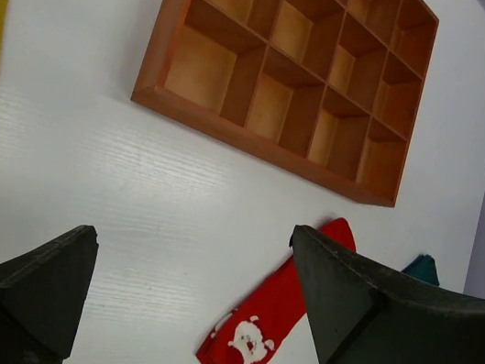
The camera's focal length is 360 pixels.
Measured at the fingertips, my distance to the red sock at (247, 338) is 11 inches.
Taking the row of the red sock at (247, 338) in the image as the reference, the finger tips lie above it.
